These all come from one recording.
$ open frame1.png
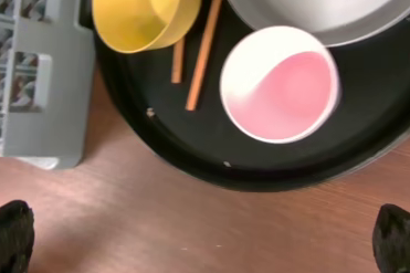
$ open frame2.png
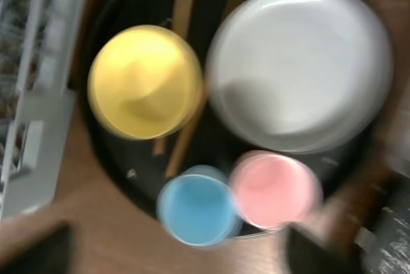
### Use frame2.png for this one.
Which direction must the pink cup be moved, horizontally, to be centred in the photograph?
Left.

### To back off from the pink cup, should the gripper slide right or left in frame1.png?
Left.

